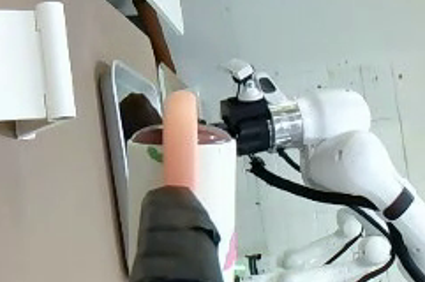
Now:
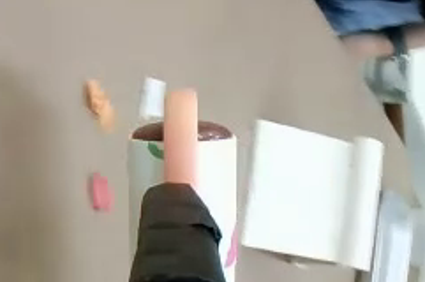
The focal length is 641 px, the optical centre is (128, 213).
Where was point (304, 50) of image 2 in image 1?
out of view
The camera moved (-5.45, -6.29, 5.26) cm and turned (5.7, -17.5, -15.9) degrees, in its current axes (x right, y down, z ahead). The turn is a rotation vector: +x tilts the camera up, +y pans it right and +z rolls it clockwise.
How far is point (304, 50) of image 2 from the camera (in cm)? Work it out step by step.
Same point in image 1: out of view, so can't triangulate
Depth ≈ 59.6 cm
